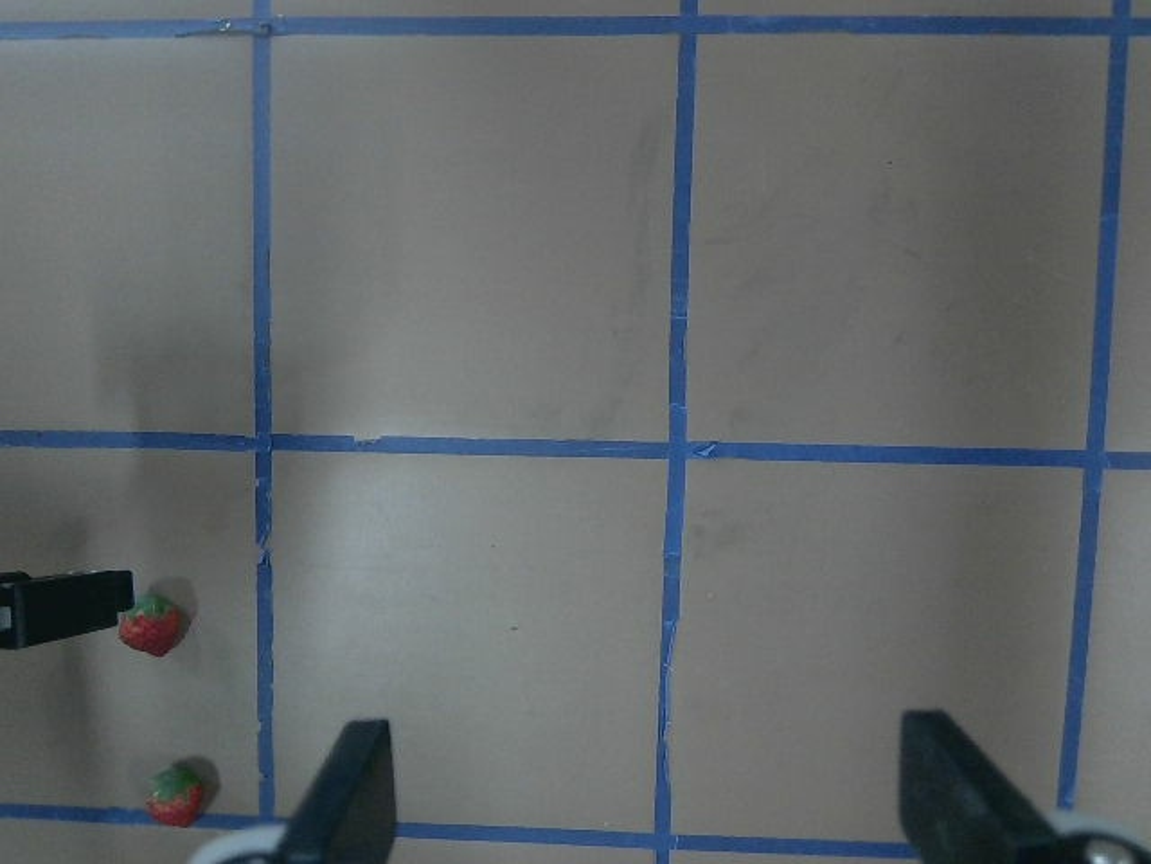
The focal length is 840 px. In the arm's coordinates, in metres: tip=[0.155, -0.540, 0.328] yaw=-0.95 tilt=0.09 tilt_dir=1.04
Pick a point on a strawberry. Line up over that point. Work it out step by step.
Strawberry: pixel (150, 625)
Going straight down, the gripper lands at: (627, 521)
Error right in the image: about -0.274 m
Error up in the image: about -0.051 m
Image right, in the arm's axes = (cos(yaw), sin(yaw)) = (cos(-0.95), sin(-0.95)) = (0.582, -0.813)
Image up, in the arm's axes = (-sin(yaw), cos(yaw)) = (0.813, 0.582)
Move = error right * image right + error up * image up = -0.274 * (0.582, -0.813) + (-0.051) * (0.813, 0.582) = (-0.201, 0.193) m
Goal = tip + move = (0.155, -0.540) + (-0.201, 0.193) = (-0.046, -0.347) m
Distance to move = sqrt((-0.201)^2 + 0.193^2) = 0.279 m
Lined up already (within 0.02 m)? 0.279 >= 0.02, so no
